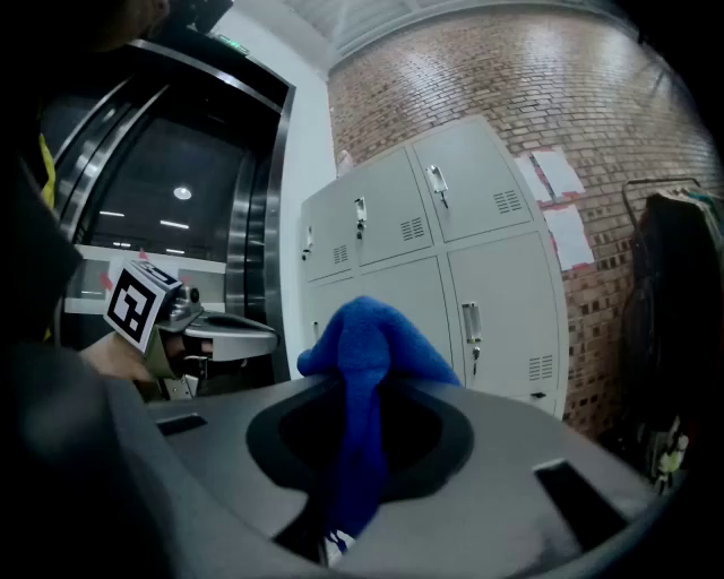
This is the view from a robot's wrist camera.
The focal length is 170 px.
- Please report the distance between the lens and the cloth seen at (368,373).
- 9.4 centimeters
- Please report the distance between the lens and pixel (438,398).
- 6.5 centimeters
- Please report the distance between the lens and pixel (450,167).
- 44.8 centimeters
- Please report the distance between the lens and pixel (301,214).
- 83.7 centimeters
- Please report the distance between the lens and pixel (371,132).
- 112.9 centimeters
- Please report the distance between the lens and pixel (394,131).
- 101.8 centimeters
